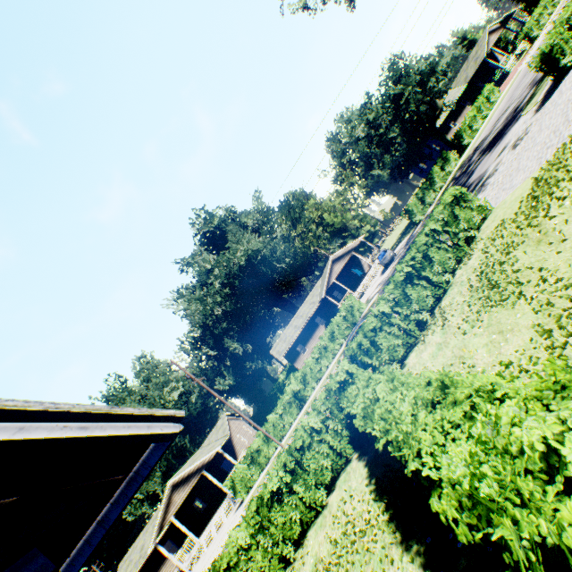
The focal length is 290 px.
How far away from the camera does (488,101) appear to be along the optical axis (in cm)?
3534

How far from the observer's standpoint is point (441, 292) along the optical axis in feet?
37.7

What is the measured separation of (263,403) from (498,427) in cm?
5883

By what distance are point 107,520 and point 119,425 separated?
111cm

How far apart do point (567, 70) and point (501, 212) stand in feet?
38.2

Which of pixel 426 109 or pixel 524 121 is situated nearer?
pixel 524 121

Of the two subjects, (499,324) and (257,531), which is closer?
(499,324)

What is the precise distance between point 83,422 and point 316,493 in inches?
403

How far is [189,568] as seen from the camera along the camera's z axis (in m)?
27.6

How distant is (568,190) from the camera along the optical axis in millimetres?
6488

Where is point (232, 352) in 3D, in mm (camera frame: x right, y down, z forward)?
(-9860, 12346, 53031)

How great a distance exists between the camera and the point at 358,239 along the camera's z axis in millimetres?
41438

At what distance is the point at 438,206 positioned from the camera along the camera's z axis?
43.8 feet

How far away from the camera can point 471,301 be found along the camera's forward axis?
916 centimetres

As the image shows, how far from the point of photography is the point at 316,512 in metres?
10.1

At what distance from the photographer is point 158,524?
1107 inches

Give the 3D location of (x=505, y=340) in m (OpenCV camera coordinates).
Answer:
(4.89, 1.21, 6.38)

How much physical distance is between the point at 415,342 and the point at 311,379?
681 inches

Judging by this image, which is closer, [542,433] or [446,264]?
[542,433]

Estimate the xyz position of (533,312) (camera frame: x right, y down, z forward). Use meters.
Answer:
(5.21, 0.56, 6.04)

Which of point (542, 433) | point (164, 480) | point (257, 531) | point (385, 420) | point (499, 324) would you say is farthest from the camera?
point (164, 480)

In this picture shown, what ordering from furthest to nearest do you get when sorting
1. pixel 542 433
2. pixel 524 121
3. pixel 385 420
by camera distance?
pixel 524 121, pixel 385 420, pixel 542 433

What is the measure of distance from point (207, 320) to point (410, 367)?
2002 inches
